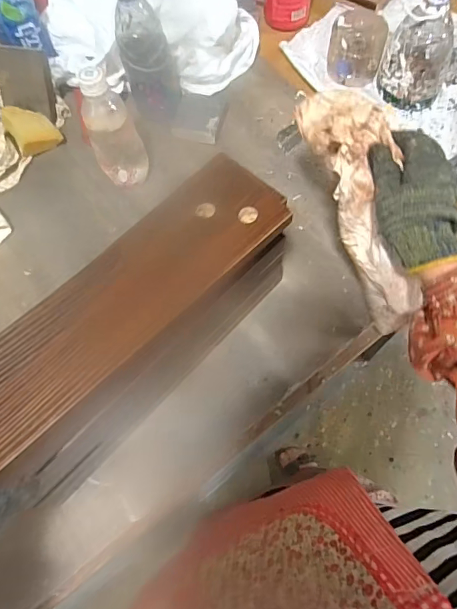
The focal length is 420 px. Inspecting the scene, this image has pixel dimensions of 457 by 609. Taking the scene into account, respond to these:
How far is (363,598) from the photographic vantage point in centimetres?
23.3

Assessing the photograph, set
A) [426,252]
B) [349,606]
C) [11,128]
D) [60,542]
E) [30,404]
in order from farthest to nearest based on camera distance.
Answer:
[11,128] → [60,542] → [426,252] → [30,404] → [349,606]

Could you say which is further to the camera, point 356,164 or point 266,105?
point 266,105

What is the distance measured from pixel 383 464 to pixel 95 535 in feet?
3.562

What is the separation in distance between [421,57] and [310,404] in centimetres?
103.6

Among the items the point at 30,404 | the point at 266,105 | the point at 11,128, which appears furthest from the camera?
the point at 266,105

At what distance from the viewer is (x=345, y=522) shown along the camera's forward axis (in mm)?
277

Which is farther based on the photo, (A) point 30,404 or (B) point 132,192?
(B) point 132,192

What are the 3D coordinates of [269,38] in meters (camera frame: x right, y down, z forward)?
(0.078, -0.486, 0.747)

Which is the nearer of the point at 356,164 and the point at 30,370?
the point at 30,370

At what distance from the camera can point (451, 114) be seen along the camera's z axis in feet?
2.210

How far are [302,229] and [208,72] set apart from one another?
12.09 inches

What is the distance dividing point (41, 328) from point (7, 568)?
302mm

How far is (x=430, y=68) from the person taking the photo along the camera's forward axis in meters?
0.622

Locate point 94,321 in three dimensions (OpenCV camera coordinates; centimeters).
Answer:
(-10.2, 1.2, 33.7)

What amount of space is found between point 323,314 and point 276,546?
313 mm

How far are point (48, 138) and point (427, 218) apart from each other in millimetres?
556

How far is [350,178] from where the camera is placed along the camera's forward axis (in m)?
0.400

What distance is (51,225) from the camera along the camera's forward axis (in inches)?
24.17

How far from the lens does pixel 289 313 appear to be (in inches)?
21.56

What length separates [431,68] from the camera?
24.51 inches

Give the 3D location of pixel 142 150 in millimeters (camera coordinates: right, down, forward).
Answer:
(-117, -216, 593)

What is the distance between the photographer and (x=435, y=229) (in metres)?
0.368
